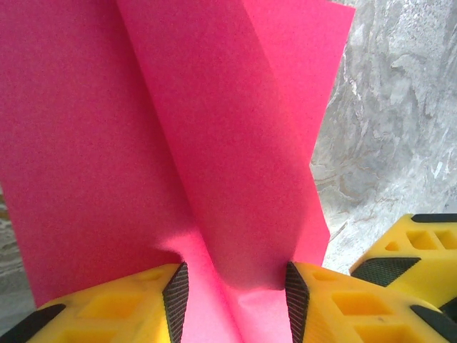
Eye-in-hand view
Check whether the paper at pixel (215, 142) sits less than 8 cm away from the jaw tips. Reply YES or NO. YES
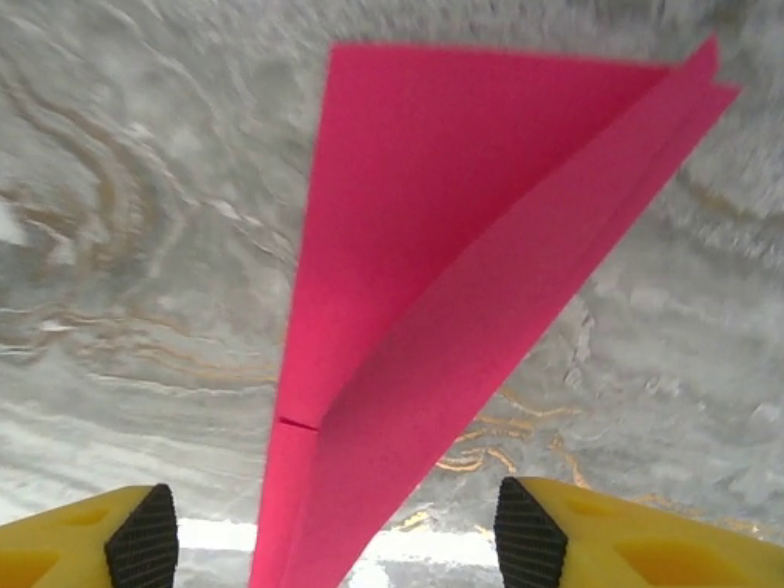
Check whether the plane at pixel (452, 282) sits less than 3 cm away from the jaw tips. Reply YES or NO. NO
